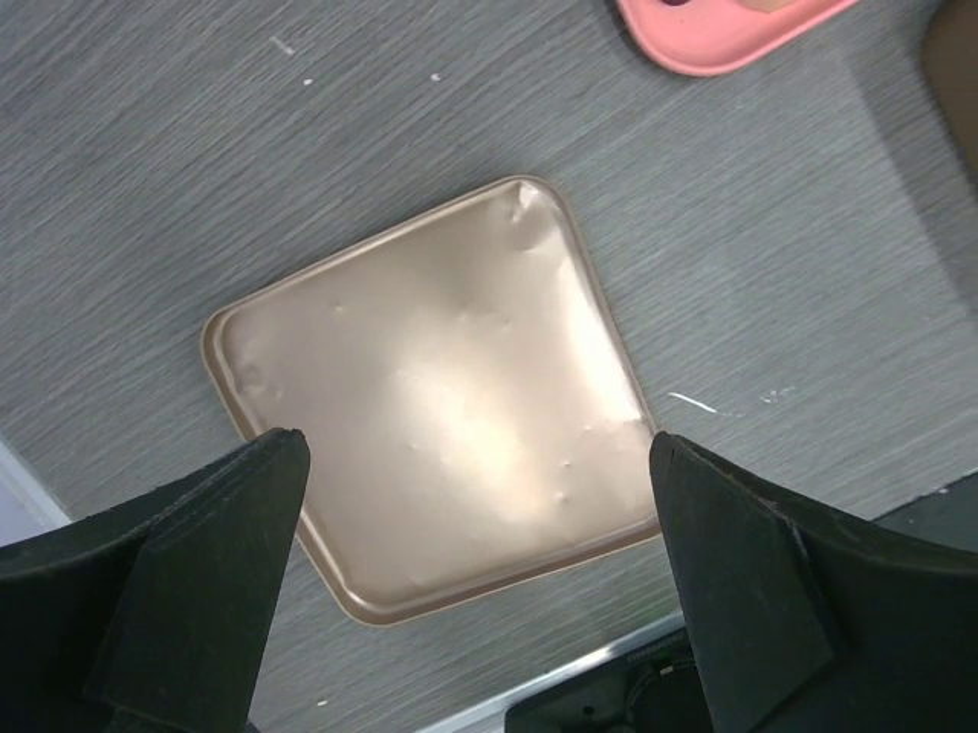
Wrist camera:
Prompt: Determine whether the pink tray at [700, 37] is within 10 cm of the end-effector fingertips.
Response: No

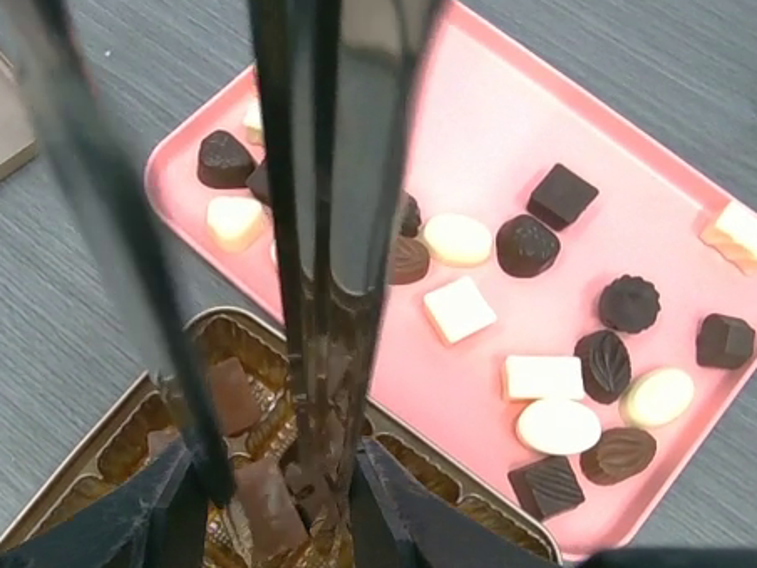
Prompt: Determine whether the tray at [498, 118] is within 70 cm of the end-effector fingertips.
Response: Yes

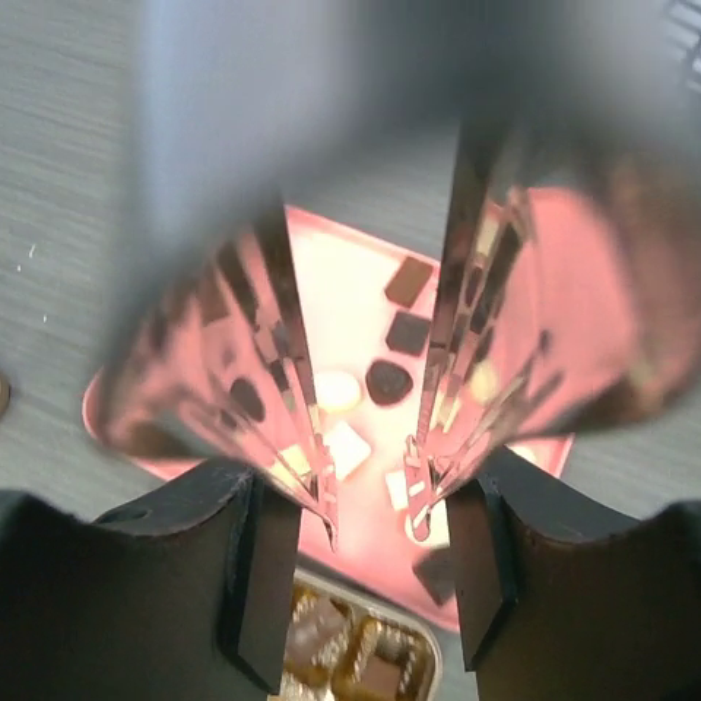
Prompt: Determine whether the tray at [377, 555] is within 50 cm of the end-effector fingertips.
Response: Yes

